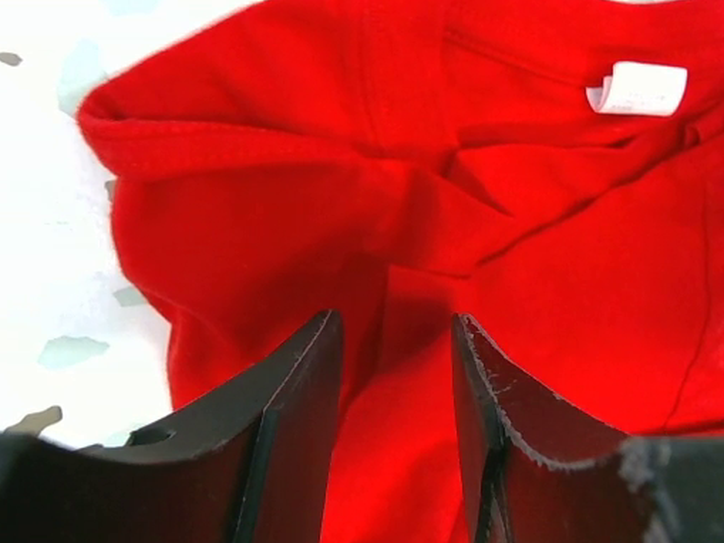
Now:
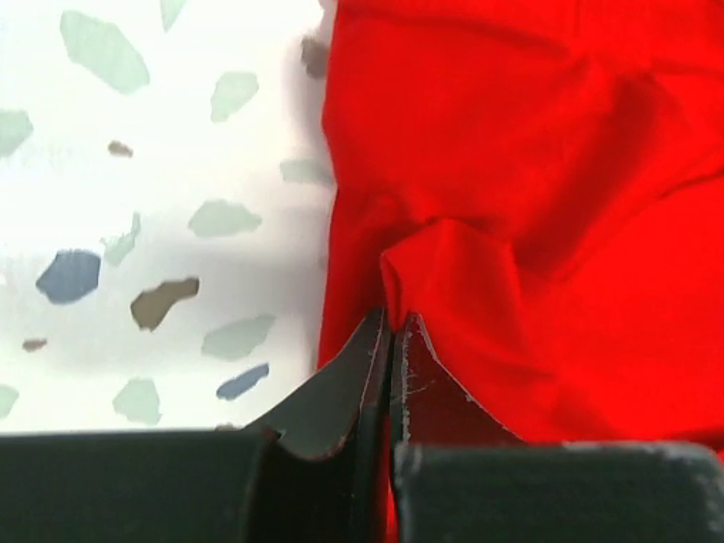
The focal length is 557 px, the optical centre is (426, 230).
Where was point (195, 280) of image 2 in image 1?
[57, 408]
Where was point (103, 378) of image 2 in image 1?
out of view
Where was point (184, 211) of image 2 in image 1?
[30, 351]
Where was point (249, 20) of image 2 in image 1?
[48, 178]
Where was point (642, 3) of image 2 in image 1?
[437, 85]
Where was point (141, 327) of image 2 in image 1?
hidden
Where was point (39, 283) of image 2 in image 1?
out of view
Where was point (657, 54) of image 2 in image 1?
[467, 126]
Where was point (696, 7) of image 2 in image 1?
[498, 75]
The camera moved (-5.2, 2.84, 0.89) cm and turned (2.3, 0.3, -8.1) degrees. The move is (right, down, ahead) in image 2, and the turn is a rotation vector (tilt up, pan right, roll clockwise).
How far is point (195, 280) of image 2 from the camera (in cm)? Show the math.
In image 1: (57, 408)
Lens distortion: small
Corrected for the turn = (57, 408) rotated by (-2.3, -0.3, 8.1) degrees = (25, 378)
Disparity in x = 25 - 195 = -170 px
Pixels from centre = 25 - 426 = -401 px
Depth = (focal length · move right - pixels from centre · move ahead) / disparity = (557 · (-5.2) - (-401) · 0.89) / (-170) = (-2896.4 - (-356.89)) / (-170) = -2539.51 / (-170) = 14.9 cm
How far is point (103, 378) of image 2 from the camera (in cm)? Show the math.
In image 1: out of view, so can't triangulate
Estimated depth ≈ 14.7 cm
